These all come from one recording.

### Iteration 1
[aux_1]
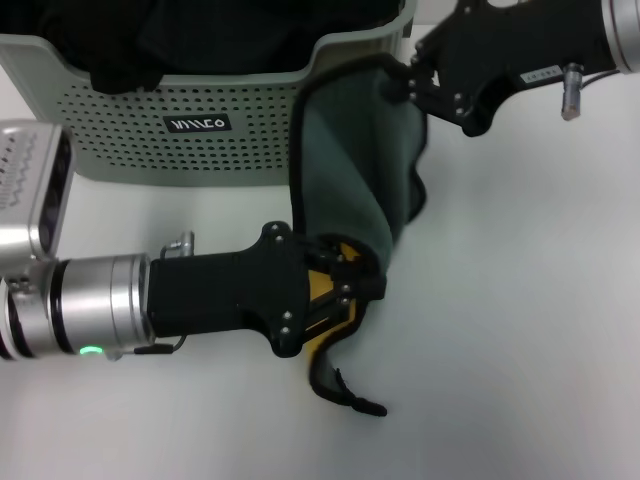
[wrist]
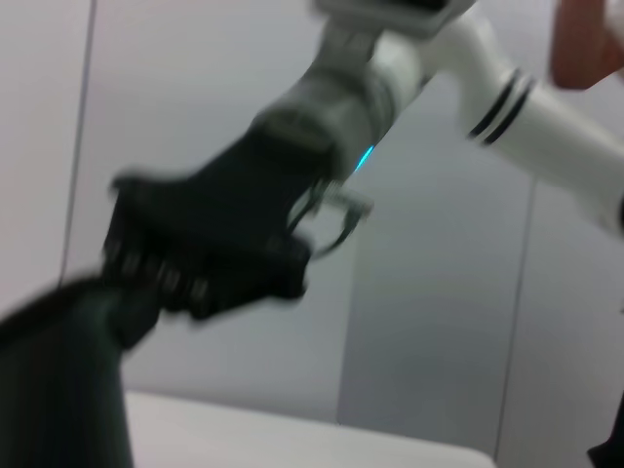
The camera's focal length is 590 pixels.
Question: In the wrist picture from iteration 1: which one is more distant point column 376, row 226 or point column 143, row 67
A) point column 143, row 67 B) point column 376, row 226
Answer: B)


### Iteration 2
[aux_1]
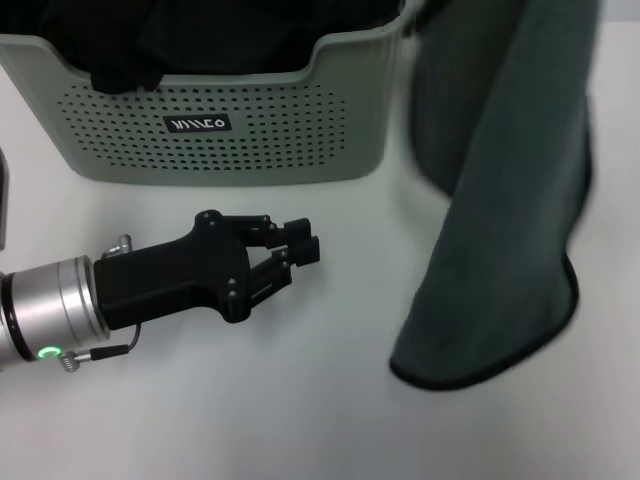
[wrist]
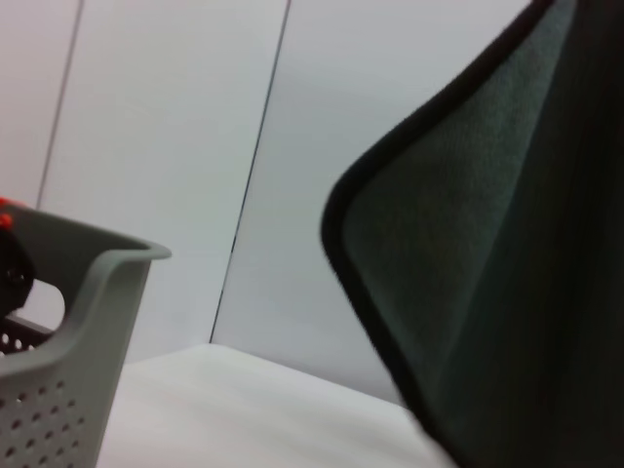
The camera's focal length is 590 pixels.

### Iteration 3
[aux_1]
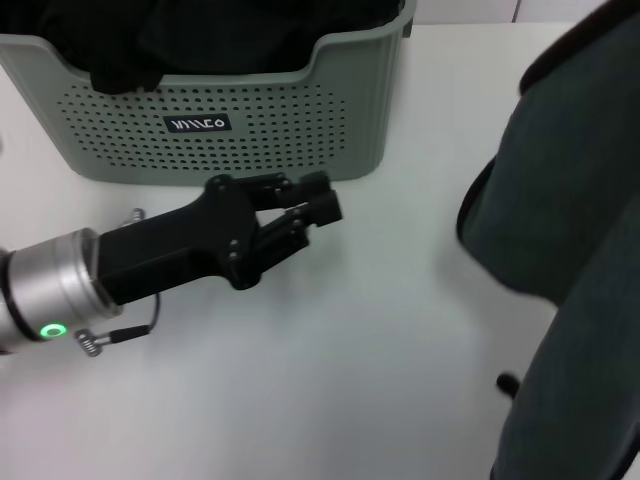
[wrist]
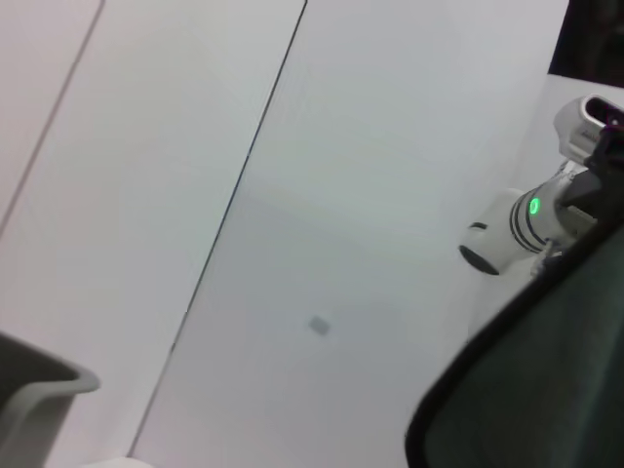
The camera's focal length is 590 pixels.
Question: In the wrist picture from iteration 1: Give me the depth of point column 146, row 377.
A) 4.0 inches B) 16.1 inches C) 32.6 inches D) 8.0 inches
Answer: C)

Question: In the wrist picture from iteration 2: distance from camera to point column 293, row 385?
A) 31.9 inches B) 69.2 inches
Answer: A)

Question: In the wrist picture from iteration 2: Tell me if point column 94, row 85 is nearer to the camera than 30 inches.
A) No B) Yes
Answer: B)

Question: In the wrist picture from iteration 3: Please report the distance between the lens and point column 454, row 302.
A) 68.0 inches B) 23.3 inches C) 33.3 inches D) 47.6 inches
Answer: C)

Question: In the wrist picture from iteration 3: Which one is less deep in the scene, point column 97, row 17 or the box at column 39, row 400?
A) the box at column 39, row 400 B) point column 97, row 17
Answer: A)

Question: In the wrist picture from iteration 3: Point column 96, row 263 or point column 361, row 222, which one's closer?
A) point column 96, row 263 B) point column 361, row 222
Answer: A)

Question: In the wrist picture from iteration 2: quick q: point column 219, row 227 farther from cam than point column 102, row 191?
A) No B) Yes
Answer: B)

